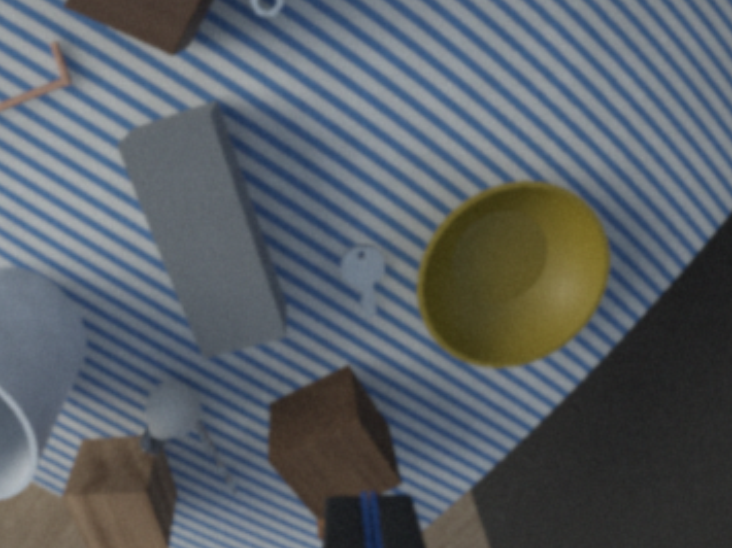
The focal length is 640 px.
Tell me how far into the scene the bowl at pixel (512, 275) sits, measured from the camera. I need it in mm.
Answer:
336 millimeters
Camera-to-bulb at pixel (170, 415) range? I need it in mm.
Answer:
317 millimeters
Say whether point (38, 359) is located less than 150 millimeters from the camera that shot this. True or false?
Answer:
False
